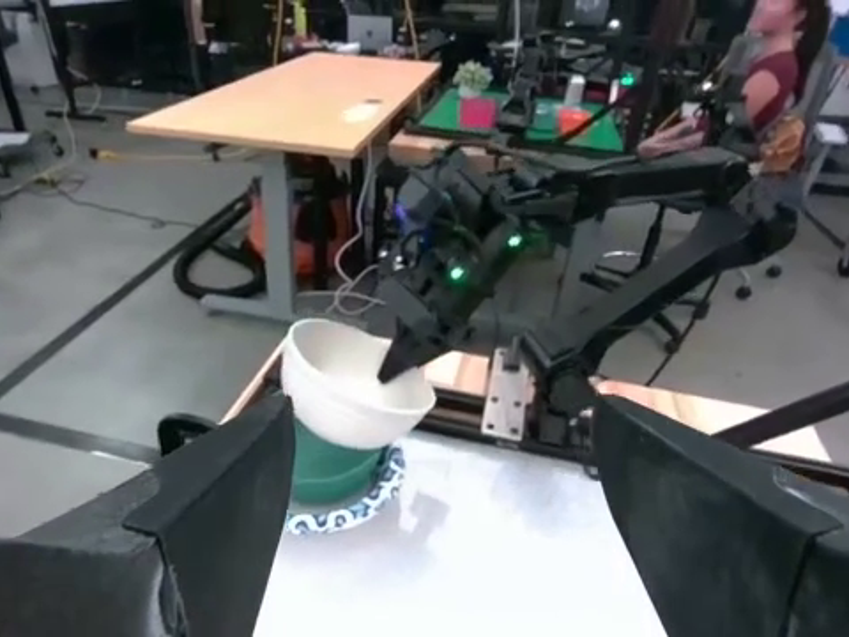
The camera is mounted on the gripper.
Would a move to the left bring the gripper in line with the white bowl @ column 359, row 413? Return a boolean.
true
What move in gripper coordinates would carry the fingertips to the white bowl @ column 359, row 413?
1.4 inches left, 6.6 inches down, 12.1 inches forward
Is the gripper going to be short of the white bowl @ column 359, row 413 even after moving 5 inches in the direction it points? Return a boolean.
true
